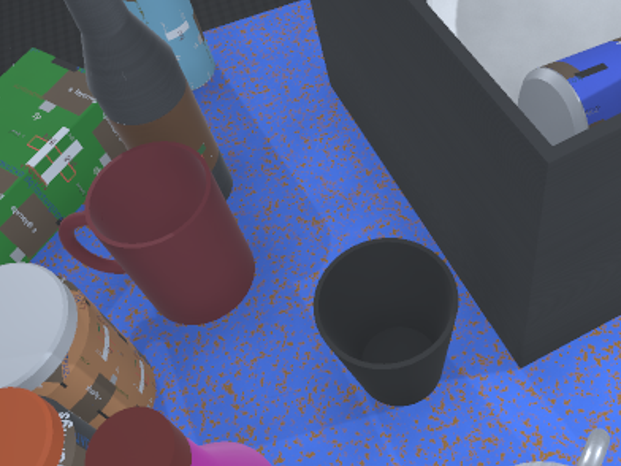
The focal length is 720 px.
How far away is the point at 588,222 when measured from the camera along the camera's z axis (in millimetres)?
338

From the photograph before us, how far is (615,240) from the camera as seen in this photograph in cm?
36.8

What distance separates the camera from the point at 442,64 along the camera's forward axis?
341mm

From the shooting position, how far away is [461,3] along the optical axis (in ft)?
1.49

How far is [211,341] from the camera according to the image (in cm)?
51.7

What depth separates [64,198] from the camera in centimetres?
58.9
